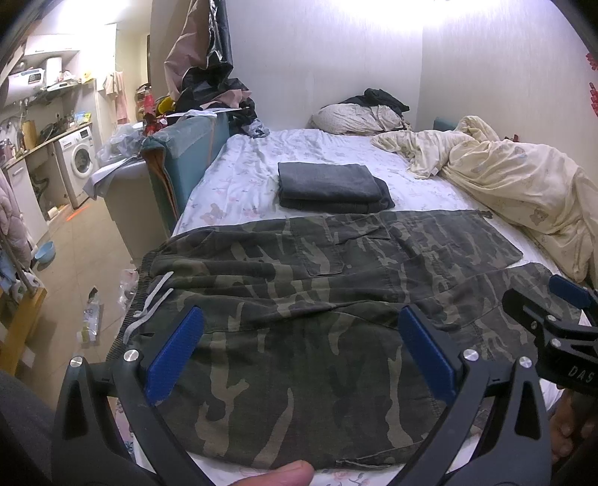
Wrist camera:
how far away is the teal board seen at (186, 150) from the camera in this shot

~51.1cm

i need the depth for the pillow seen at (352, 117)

~136.2cm

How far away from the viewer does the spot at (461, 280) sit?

~36.3cm

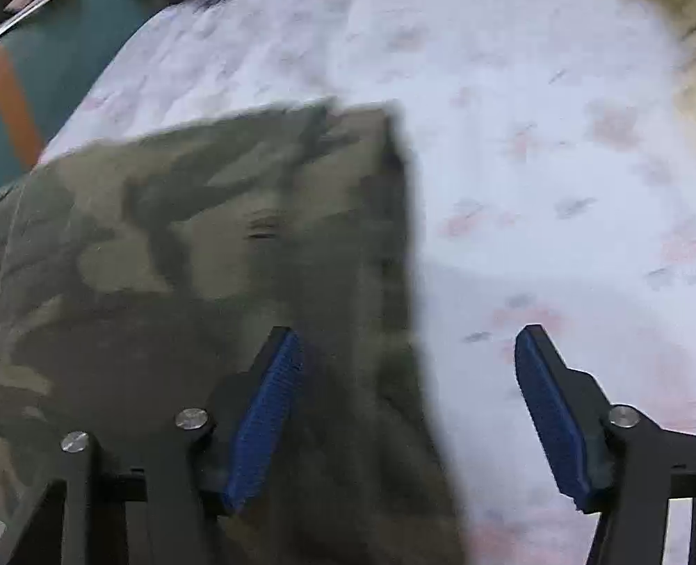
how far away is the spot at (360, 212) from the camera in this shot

~13.2cm

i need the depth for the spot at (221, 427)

~7.9cm

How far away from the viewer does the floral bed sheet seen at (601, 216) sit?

~22.7cm

